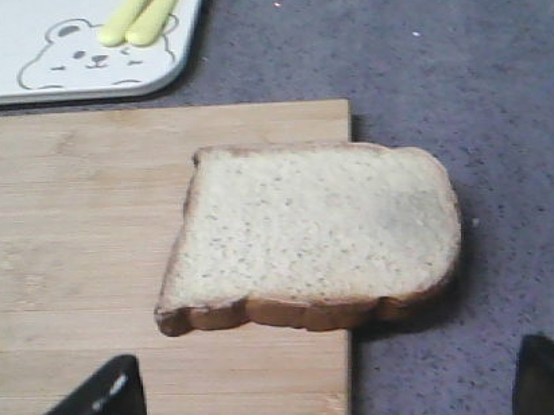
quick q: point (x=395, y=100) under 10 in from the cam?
no
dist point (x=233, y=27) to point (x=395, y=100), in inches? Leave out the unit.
6.2
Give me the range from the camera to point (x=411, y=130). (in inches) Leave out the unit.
15.9
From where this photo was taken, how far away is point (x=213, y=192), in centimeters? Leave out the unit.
34.3
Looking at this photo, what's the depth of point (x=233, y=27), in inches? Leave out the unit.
20.3
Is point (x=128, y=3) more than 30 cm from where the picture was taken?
yes
